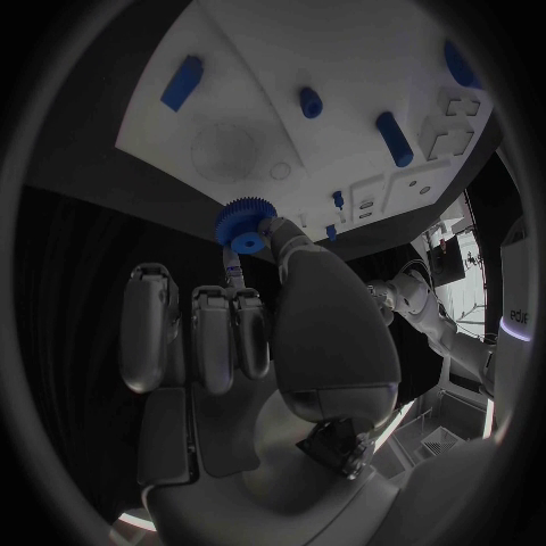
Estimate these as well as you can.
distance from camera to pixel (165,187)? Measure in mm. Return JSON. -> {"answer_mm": 143}
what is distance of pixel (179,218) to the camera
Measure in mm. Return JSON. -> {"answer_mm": 206}
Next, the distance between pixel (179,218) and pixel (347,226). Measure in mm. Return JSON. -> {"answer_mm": 331}
